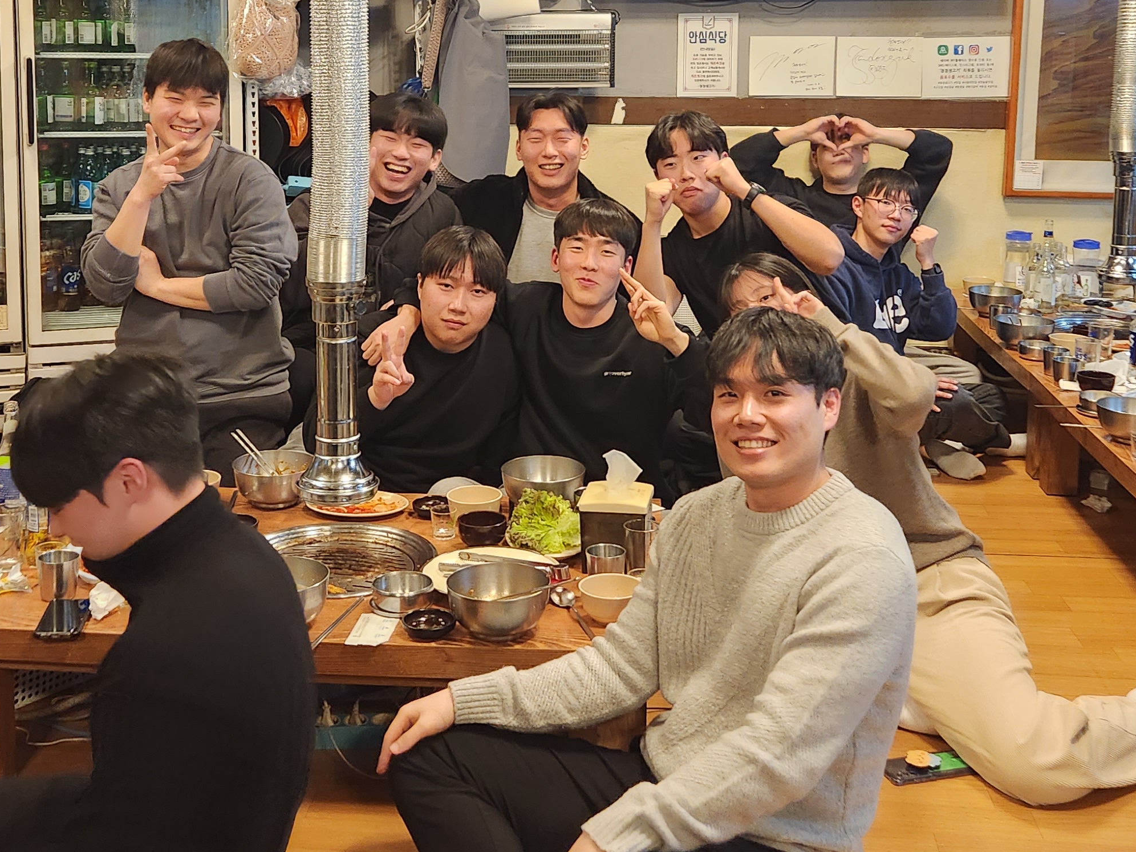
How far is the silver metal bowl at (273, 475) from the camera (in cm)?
299.0
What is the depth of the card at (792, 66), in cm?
540.0
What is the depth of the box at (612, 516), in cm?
269.2
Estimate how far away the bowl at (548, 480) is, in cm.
293.2
